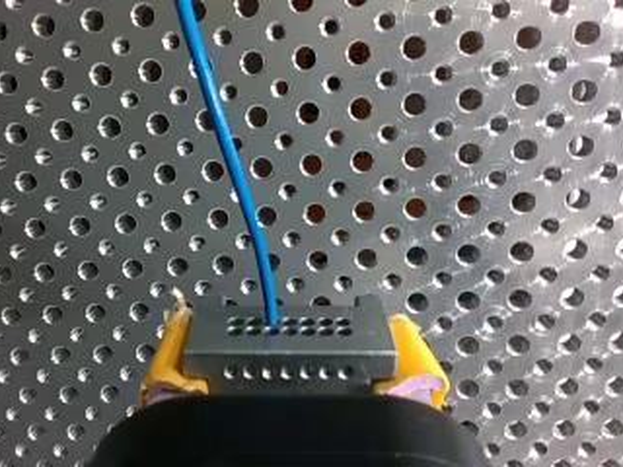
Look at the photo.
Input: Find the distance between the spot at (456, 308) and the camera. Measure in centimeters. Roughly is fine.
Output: 25 cm.
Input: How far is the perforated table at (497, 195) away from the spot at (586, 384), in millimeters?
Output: Just about 91 mm.
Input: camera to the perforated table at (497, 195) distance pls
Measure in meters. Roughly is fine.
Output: Approximately 0.23 m.
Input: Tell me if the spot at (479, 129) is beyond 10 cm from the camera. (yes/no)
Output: Yes
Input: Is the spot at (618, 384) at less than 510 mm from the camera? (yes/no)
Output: Yes
